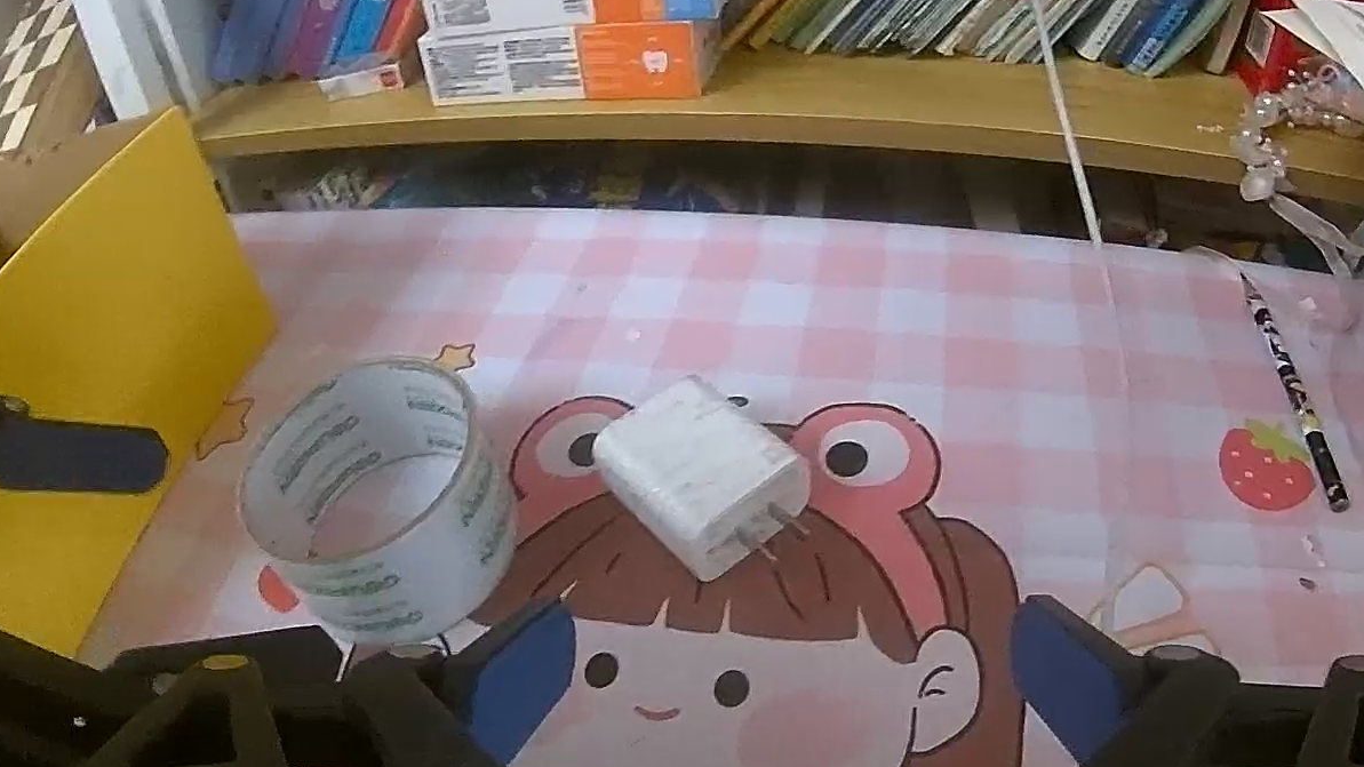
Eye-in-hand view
Real size question: the tape roll or the charger, which is bigger?
Answer: tape roll
Camera directions only: what left/right, up/down and forward/back move takes the box at x=96, y=320 to the pencil at x=1291, y=377? Report lengths in centimeters. Use signs: + is left and down and forward.
Answer: -44.2, +2.1, +4.6
For a robot that picked up the charger, which way would it carry it to reach the box at x=96, y=320, left or right in the frame?
Answer: left
If the robot picked up the box at x=96, y=320, would it need to carry it left or right to reach the tape roll?
Answer: right
As seen in the frame, should the box at x=96, y=320 be carried up or down to reach the tape roll?
Answer: down
